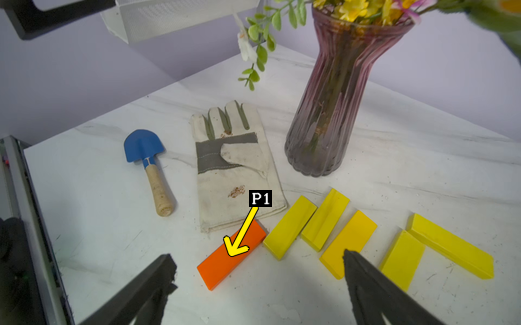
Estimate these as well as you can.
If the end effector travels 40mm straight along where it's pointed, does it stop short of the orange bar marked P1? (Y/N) Y
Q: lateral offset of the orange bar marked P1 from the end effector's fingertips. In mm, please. It's 35mm left.
